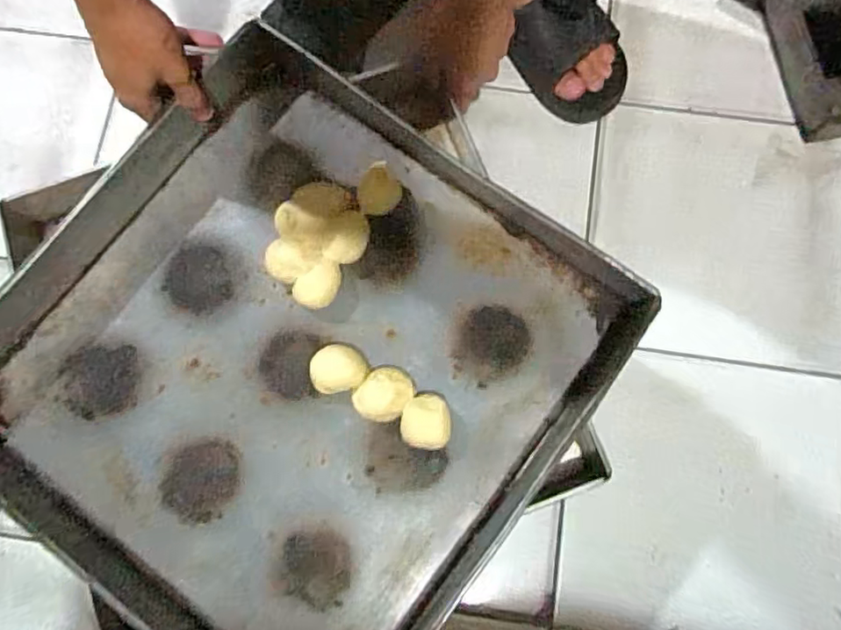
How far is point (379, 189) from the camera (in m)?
0.537
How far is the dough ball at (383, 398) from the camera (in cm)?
51.1
